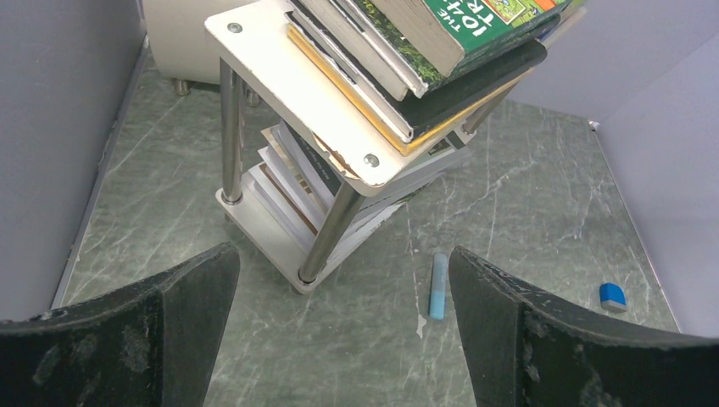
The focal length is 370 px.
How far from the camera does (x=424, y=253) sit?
0.662 meters

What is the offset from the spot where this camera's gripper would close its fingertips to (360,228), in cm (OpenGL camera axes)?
(0.9, -1.5, -36.8)

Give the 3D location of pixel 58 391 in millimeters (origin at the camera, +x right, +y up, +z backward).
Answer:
(-50, -31, -61)

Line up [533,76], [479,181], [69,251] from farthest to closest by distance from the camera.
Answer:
[533,76]
[479,181]
[69,251]

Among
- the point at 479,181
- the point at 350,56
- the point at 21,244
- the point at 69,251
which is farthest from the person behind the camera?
the point at 479,181

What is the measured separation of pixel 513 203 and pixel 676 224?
1.320ft

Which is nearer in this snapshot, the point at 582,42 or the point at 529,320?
the point at 529,320

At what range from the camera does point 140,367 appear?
81mm

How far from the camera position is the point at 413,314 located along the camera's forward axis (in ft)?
1.976

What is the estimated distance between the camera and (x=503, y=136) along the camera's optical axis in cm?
88.4

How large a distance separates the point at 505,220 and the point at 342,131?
1.911ft

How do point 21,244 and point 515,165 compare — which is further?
point 515,165

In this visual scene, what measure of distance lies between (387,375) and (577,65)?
836 millimetres

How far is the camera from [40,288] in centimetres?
44.9

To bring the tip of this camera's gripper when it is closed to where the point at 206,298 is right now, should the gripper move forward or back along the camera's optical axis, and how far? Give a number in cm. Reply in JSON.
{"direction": "back", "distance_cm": 3.3}

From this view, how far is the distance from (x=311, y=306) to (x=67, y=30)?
19.18 inches

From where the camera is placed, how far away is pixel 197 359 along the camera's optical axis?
0.363 ft

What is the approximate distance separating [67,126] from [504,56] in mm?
537

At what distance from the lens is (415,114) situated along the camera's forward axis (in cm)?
26.6

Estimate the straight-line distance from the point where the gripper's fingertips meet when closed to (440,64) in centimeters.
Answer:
15.8

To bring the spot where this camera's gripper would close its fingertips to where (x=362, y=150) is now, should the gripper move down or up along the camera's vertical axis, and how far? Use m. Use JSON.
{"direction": "up", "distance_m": 0.059}

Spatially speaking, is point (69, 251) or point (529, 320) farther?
point (69, 251)

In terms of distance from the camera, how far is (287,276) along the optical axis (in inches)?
20.07

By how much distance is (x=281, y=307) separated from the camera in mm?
545

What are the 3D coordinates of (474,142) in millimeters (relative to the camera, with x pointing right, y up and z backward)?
(268, 147, -845)

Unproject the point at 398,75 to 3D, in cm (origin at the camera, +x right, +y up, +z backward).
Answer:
(2.7, 9.0, -25.1)

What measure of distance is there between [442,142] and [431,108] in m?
0.227
